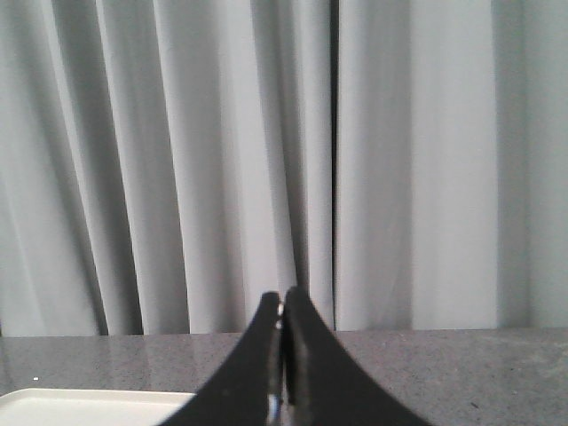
Based on this photo, what's the distance between the surface at (x=443, y=320) and the surface at (x=402, y=347)? Approximately 111 millimetres.
I want to know how far the surface at (x=358, y=173) is from the camera. Roughly 638 millimetres from the viewpoint.
Tell me the distance between the surface at (x=455, y=97) and the surface at (x=358, y=173). Estimated: 169 millimetres.
How far are the surface at (x=534, y=64) and the surface at (x=319, y=122) from each other? It's about 301 millimetres.
